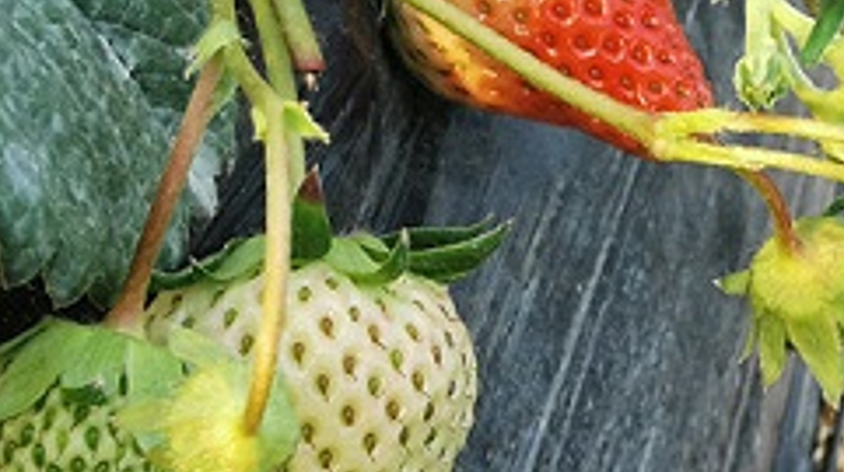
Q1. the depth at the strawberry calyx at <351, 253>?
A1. About 25.5cm

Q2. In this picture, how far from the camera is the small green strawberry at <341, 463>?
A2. About 25.2cm

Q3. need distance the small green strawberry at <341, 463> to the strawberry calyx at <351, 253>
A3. About 1.8cm

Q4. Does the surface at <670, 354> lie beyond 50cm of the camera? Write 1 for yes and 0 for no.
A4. 0

